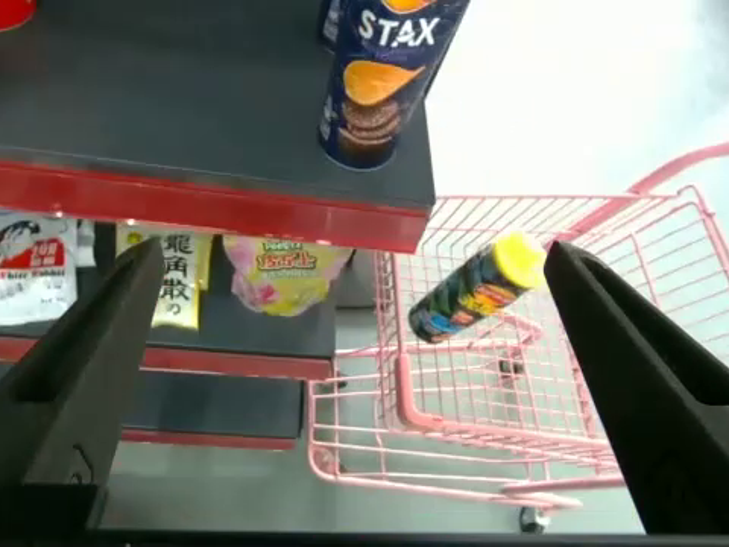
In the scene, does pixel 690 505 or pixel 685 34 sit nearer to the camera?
pixel 690 505

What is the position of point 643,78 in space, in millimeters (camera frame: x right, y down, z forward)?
(1212, -856, 2305)

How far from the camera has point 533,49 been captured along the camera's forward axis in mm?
2197

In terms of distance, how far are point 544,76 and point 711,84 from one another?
0.858 meters

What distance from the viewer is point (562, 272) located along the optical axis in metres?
0.120

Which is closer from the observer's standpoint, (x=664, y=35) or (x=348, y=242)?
(x=348, y=242)

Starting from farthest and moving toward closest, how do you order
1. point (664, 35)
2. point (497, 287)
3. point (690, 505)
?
point (664, 35) → point (497, 287) → point (690, 505)

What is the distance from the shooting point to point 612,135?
2.104 meters

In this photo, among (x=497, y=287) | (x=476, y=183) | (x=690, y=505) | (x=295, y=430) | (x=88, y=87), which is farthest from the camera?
(x=476, y=183)

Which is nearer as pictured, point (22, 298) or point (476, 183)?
point (22, 298)

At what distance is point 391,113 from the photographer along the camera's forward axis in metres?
0.339

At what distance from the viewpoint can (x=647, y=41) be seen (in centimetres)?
242.4

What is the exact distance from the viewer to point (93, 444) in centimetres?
8.1

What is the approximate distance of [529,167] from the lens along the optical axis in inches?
75.37

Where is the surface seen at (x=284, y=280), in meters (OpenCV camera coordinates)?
(-0.112, 0.010, 0.691)

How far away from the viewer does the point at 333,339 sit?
2.544ft

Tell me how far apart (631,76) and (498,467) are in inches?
73.54

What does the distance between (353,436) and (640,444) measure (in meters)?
1.164

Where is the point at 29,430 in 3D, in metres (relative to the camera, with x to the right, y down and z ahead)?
(-0.047, 0.022, 0.066)

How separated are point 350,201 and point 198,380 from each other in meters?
0.824

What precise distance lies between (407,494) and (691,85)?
2.235 meters

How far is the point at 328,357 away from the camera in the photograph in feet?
2.496

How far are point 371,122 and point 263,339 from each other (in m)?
0.476
